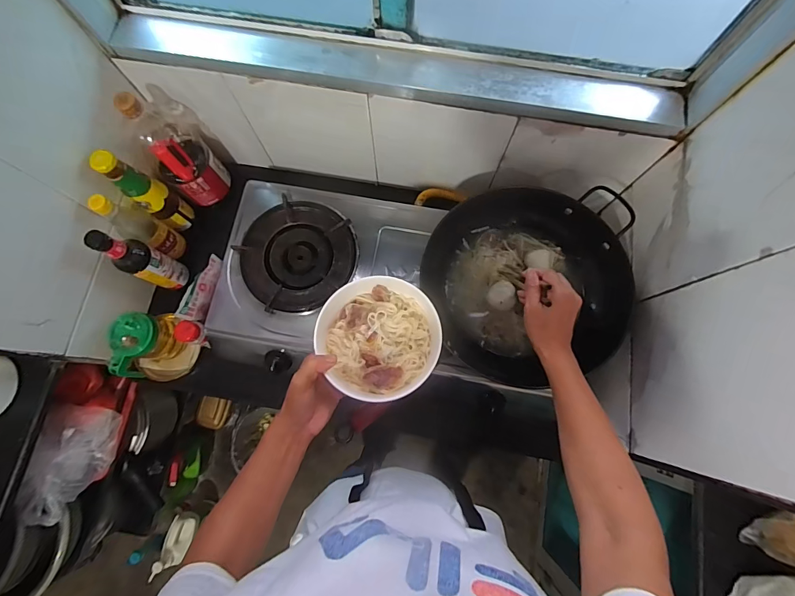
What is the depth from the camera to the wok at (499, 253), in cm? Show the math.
Edges: (419, 286), (635, 286)
Physical span parallel to the image plane ≈ 38.2 cm
Span in the image = 635 - 419 = 216 px
Focal length ≈ 380 px
Depth = focal length * physical span / span in the image = 380 * 38.2 / 216 = 67.2 cm
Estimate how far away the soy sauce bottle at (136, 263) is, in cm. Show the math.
Edges: (83, 236), (188, 281)
Physical span parallel to the image plane ≈ 22.2 cm
Span in the image = sqrt((188 - 83)^2 + (281 - 236)^2) = 114 px
Depth = focal length * physical span / span in the image = 380 * 22.2 / 114 = 74.0 cm
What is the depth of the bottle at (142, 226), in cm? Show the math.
Edges: (89, 196), (183, 254)
Physical span parallel to the image plane ≈ 21.7 cm
Span in the image = sqrt((183 - 89)^2 + (254 - 196)^2) = 110 px
Depth = focal length * physical span / span in the image = 380 * 21.7 / 110 = 75.0 cm
